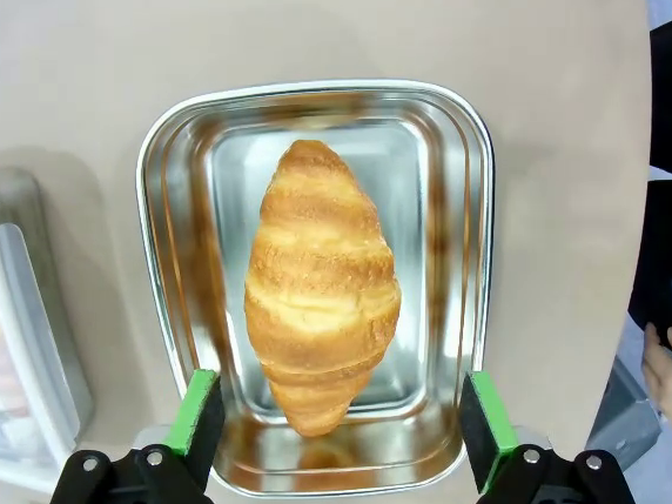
estimated depth of the spot at pixel x=526, y=341:
8.9 in
estimated depth of the spot at pixel x=636, y=484:
58.7 in
estimated depth of the spot at pixel x=571, y=264:
8.4 in
estimated depth of the spot at pixel x=88, y=365:
8.9 in
